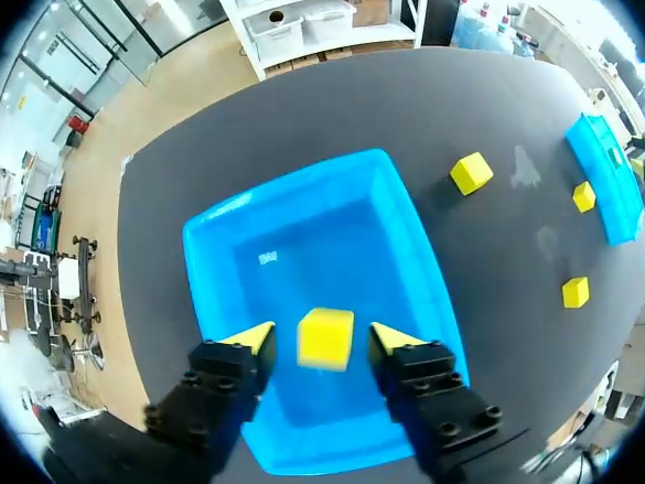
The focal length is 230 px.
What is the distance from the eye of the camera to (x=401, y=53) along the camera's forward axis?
25.9cm

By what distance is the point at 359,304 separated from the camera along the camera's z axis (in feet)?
0.659

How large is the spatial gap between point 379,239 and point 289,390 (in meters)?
0.170

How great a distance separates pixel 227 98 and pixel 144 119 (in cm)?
184.1

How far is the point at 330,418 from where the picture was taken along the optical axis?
0.180 metres

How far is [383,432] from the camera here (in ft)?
0.557

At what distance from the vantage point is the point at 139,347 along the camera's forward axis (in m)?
0.220

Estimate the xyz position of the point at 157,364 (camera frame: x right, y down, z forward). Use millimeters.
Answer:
(-215, 161, 214)

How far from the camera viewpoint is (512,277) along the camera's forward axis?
18.6 cm

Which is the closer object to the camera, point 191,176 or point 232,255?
point 232,255

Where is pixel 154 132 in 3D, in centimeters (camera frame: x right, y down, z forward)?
(-123.2, -79.7, 123.5)

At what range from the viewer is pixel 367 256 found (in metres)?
0.208

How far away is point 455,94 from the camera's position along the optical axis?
0.769 feet

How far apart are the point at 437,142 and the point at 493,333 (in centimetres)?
21.8

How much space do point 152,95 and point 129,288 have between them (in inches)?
85.98

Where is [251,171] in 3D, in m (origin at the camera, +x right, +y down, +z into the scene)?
(-0.080, -0.079, 0.245)

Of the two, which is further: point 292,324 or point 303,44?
point 303,44

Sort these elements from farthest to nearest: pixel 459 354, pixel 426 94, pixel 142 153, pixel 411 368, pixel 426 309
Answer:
1. pixel 142 153
2. pixel 426 94
3. pixel 426 309
4. pixel 459 354
5. pixel 411 368

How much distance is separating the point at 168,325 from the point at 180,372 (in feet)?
0.194

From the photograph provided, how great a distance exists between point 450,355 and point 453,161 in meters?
0.219

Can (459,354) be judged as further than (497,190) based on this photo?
No

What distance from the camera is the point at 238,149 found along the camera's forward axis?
10.01 inches

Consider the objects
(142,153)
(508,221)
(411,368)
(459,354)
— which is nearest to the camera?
(411,368)
